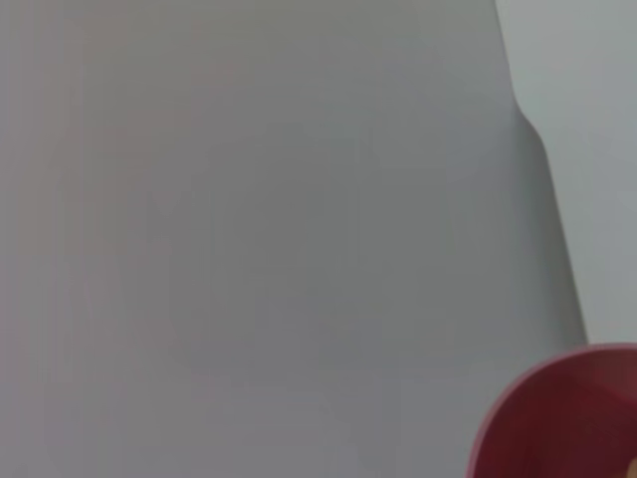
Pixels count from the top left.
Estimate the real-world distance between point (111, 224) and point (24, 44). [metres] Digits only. 0.140
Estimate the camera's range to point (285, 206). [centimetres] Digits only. 44.9
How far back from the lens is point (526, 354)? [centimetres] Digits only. 46.9
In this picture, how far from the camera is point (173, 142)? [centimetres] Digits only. 43.7
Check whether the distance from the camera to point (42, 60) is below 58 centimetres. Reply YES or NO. YES.
